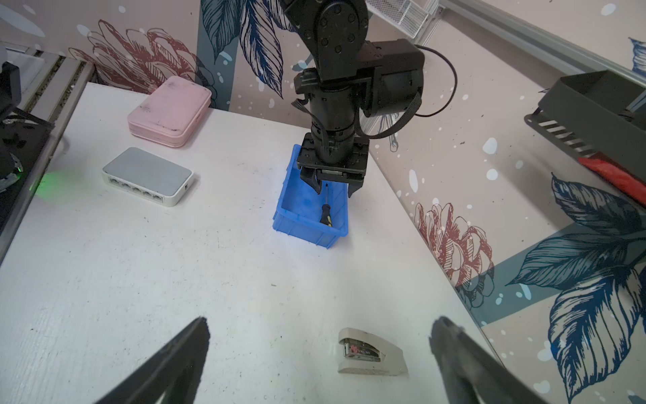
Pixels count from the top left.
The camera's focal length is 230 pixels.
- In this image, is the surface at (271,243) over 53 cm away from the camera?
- no
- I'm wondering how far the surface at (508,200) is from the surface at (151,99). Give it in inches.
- 29.8 in
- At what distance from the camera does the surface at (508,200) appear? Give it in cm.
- 48.5 cm
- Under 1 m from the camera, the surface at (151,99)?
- yes
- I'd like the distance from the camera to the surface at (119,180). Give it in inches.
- 12.9 in
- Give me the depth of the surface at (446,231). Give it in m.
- 0.587 m
